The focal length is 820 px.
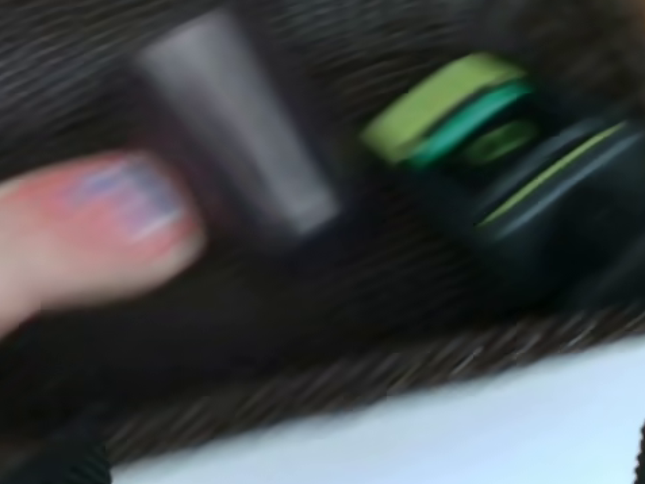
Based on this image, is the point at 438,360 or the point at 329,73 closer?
the point at 438,360

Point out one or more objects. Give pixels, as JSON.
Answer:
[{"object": "dark rectangular bottle", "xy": [241, 123]}]

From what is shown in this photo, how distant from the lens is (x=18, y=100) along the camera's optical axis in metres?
0.327

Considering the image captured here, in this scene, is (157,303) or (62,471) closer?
(62,471)

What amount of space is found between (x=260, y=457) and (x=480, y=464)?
8.3 centimetres

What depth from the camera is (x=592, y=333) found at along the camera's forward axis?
21.8 cm

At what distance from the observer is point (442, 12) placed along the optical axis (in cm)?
34.2

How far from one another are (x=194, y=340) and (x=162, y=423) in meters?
0.111

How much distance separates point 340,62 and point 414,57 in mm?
32

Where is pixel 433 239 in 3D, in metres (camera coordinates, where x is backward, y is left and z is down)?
(-0.336, -0.046, -0.001)

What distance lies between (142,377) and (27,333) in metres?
0.047

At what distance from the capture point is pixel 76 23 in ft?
1.017

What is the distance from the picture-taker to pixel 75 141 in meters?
0.337

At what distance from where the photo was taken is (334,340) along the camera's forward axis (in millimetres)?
323

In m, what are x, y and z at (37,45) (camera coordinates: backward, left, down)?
(-0.312, 0.106, -0.073)

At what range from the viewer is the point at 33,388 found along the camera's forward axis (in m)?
0.313

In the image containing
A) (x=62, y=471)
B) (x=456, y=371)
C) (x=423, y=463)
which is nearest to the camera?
(x=62, y=471)

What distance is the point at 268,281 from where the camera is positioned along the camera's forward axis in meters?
0.328
